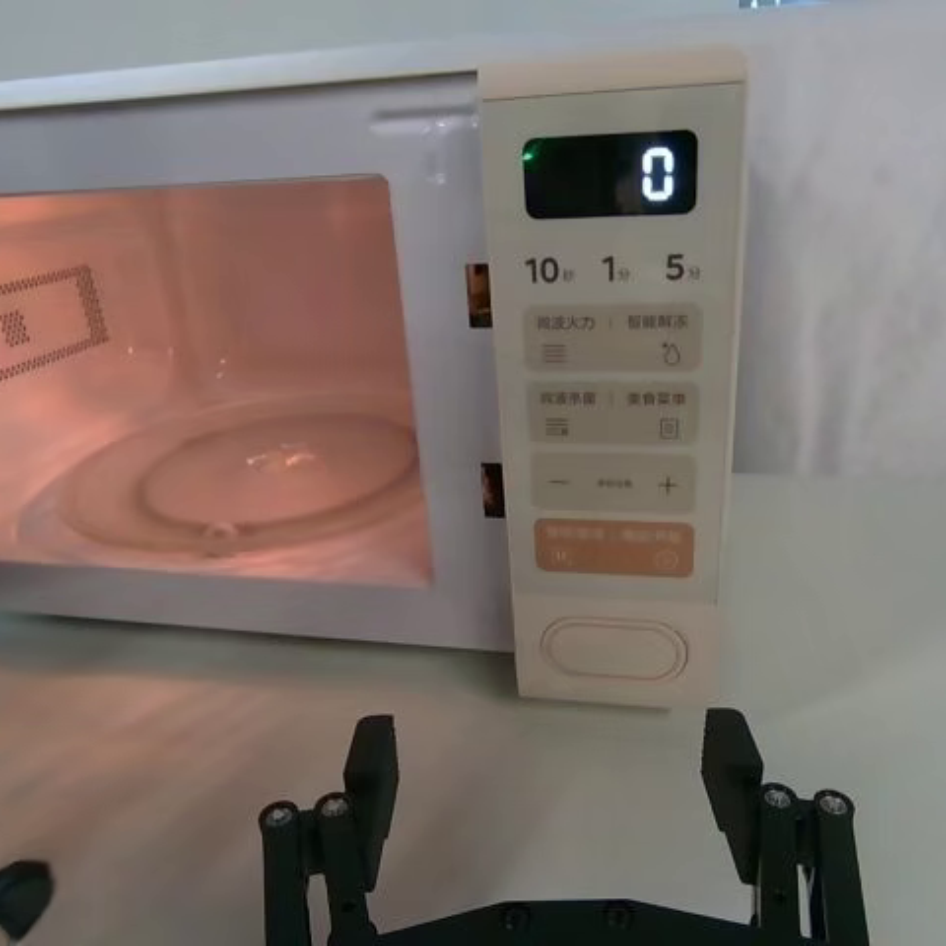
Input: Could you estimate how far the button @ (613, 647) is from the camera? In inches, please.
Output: About 12.1 inches.
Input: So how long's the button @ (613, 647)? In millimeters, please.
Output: Probably 57 millimeters.
